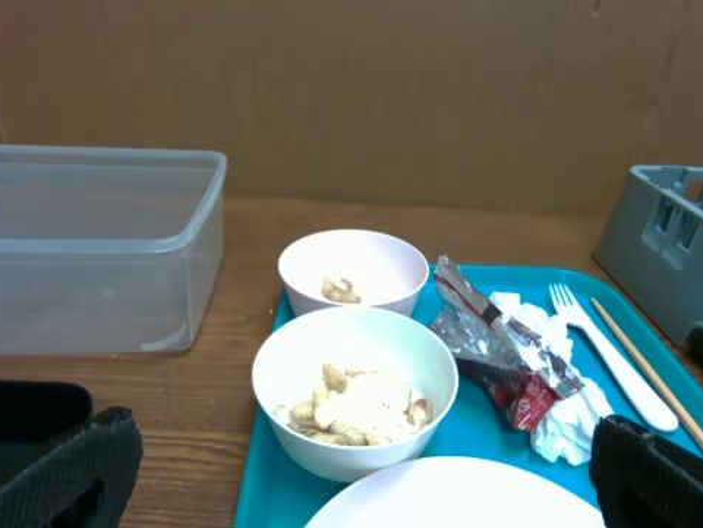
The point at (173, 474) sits 27 cm from the camera.
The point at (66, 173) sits 45 cm from the camera.
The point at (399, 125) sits 57 cm from the camera.
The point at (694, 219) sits 38 cm from the camera.
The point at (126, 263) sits 30 cm from the camera.
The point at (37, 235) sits 48 cm from the camera.
